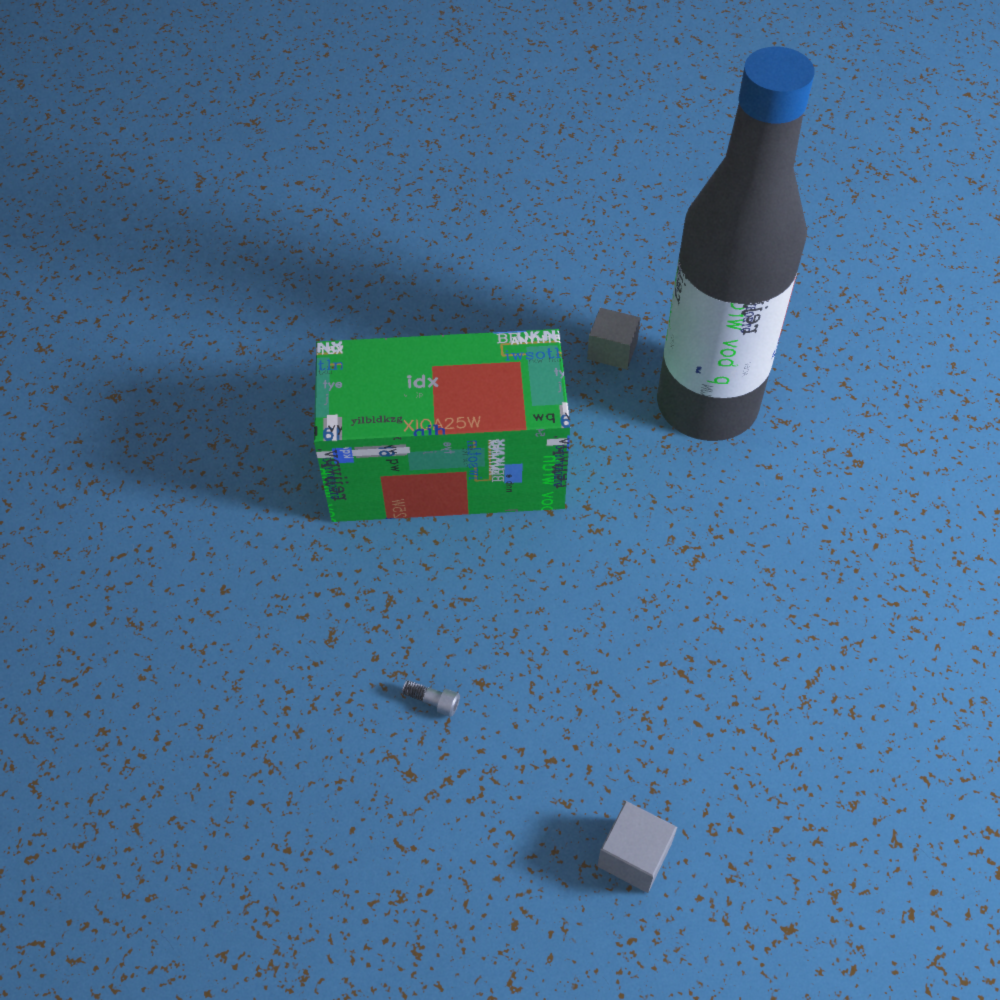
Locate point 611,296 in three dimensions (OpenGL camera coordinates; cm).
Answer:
(6.9, 12.6, -77.7)

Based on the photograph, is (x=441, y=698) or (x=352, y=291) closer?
(x=441, y=698)

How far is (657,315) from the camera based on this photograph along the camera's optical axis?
0.77m

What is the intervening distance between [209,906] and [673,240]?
1.598ft

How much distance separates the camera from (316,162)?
846 millimetres

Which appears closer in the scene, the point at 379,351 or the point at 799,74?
the point at 799,74

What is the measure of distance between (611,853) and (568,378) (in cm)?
29.4

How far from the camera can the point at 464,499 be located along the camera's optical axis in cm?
67.6

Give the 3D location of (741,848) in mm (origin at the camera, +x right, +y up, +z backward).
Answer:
(113, -163, -586)

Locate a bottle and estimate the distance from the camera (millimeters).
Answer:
(739, 258), 597 millimeters

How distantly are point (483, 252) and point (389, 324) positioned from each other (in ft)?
0.27

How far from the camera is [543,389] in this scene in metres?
0.64

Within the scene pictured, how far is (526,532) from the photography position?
2.239 feet

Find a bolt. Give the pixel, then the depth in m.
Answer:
(433, 697), 0.618 m

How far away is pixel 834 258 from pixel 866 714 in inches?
12.31

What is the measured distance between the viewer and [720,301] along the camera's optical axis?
2.039 ft

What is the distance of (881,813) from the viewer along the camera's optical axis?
1.951 feet

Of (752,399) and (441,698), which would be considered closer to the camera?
(441,698)

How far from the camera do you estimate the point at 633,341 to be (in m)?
0.74
